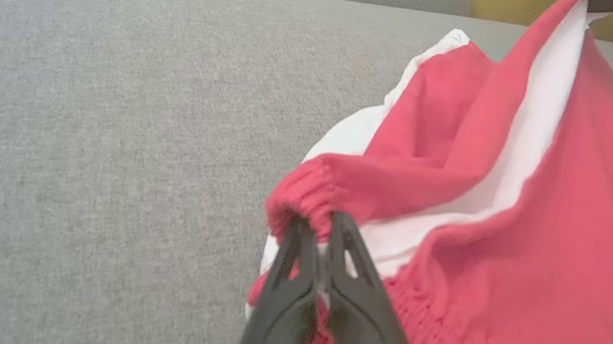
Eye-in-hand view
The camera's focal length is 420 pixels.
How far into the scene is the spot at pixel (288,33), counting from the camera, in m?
It's 0.296 m away.
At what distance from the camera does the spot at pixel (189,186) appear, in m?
That's 0.185 m.
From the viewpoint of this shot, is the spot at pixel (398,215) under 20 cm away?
Yes.
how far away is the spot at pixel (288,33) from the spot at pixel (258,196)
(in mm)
Around 151 mm.
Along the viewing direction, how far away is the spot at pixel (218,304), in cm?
About 15.5 cm.
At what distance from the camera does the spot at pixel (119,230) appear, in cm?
Maybe 16.4 cm.
